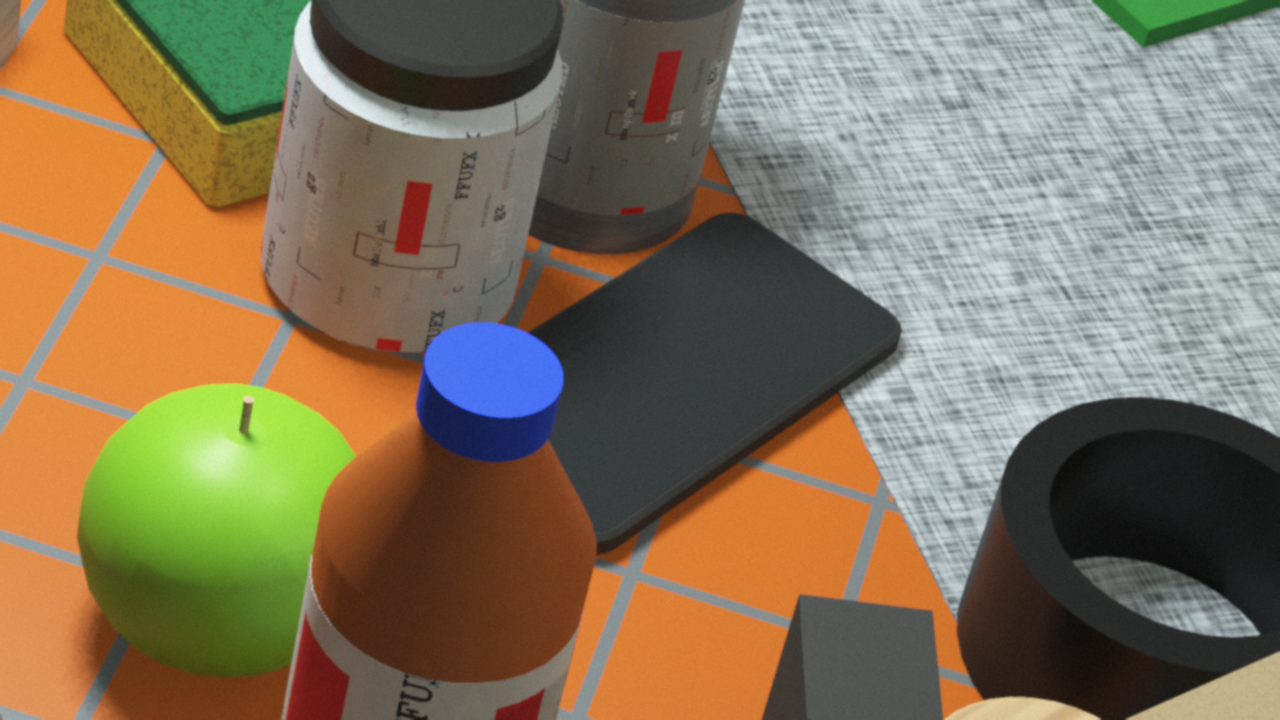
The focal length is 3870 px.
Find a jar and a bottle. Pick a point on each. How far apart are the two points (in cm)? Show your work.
Jar: pixel (409, 164), depth ~ 101.6 cm
Bottle: pixel (450, 551), depth ~ 83.1 cm
Offset across the image ~ 9.5 cm
Depth offset = 101.6 - 83.1 = 18.5 cm
Distance = sqrt(offset across the image**2 + depth offset**2) = sqrt(9.5**2 + 18.5**2) = 20.8 cm
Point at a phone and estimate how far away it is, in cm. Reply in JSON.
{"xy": [699, 366], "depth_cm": 107.4}
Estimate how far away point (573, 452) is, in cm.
103.8
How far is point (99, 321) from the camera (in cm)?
105.5
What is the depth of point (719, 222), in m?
1.12
